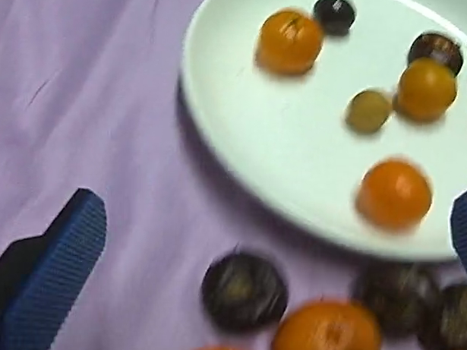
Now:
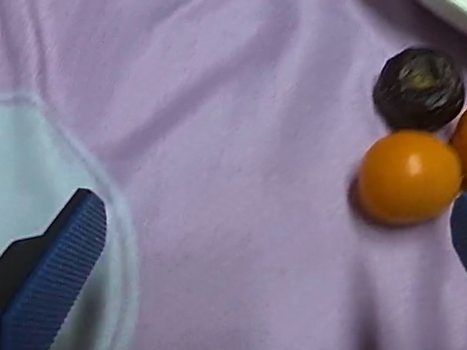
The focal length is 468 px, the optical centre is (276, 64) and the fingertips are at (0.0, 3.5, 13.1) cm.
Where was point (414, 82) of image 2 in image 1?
[233, 290]
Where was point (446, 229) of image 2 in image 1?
out of view
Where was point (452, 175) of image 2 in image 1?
out of view
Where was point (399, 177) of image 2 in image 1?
out of view
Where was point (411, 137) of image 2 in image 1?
out of view
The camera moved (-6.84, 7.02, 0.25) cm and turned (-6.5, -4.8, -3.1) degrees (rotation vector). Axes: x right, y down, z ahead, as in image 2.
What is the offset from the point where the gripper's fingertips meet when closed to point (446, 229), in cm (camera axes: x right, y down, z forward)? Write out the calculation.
Same point in image 1: out of view, so can't triangulate
Estimated depth ≈ 17.3 cm
Right of the camera ≈ 6.9 cm
Down from the camera ≈ 6.7 cm
From the fingertips = (right, down, depth) - fingertips = (6.9, 6.7, 17.3) - (0.0, 3.5, 13.1) = (6.9, 3.2, 4.2) cm
Is that point where the fingertips would close? no
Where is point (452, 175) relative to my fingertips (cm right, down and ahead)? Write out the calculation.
Same point in image 1: out of view, so can't triangulate
Estimated depth ≈ 16.5 cm
Right of the camera ≈ 6.6 cm
Down from the camera ≈ 4.2 cm
From the fingertips = (right, down, depth) - fingertips = (6.6, 4.2, 16.5) - (0.0, 3.5, 13.1) = (6.6, 0.7, 3.4) cm
Is that point where the fingertips would close? no
